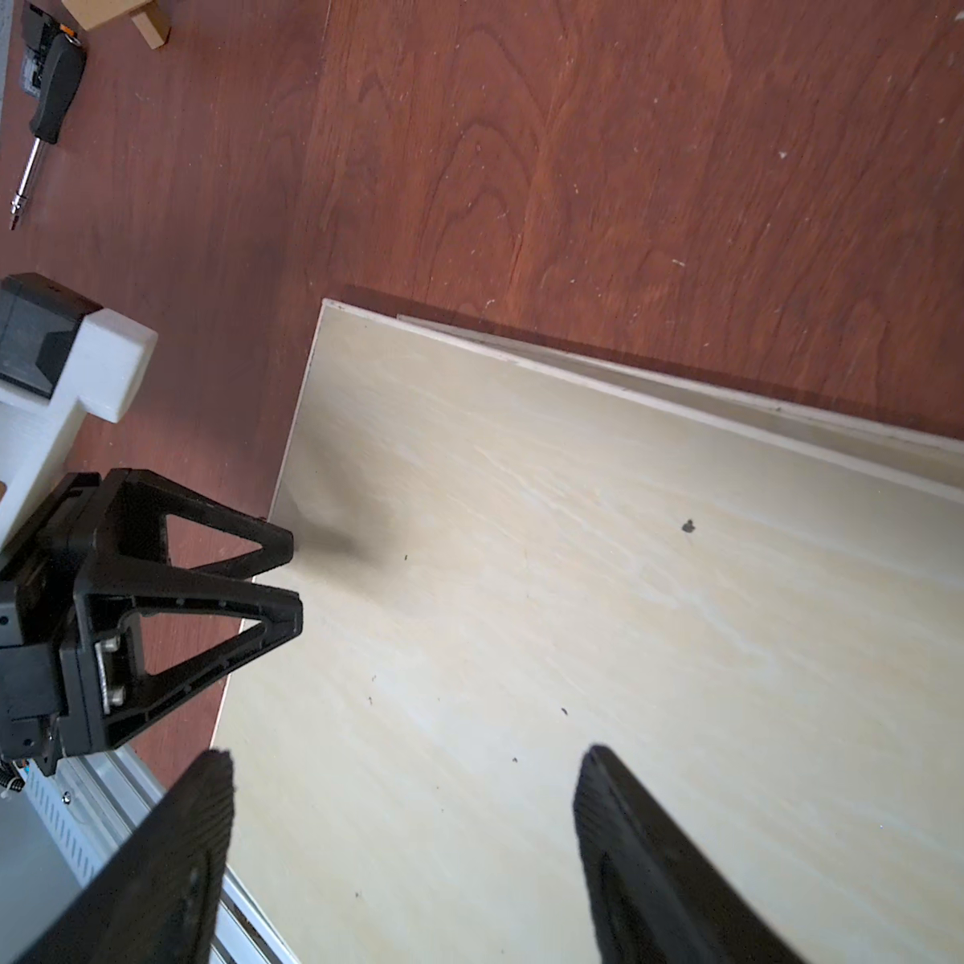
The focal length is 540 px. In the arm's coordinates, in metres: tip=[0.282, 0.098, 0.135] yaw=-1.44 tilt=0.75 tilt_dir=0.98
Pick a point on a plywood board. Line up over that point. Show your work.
Plywood board: pixel (664, 667)
Going straight down, the gripper lands at: (610, 627)
Offset right in the picture ≈ 0.018 m
Offset up in the picture ≈ -0.010 m
Picture right, in the arm's axes = (cos(yaw), sin(yaw)) = (cos(-1.44), sin(-1.44)) = (0.130, -0.991)
Picture up, in the arm's axes = (-sin(yaw), cos(yaw)) = (0.991, 0.130)
Move = offset right · picture right + offset up · picture up = 0.018 · (0.130, -0.991) + (-0.010) · (0.991, 0.130) = (-0.008, -0.019) m
New position = tip + move = (0.282, 0.098) + (-0.008, -0.019) = (0.274, 0.079) m
Length of the move = √((-0.008)² + (-0.019)²) = 0.021 m
Already lined up (within 0.02 m)? 0.021 ≥ 0.02, so no
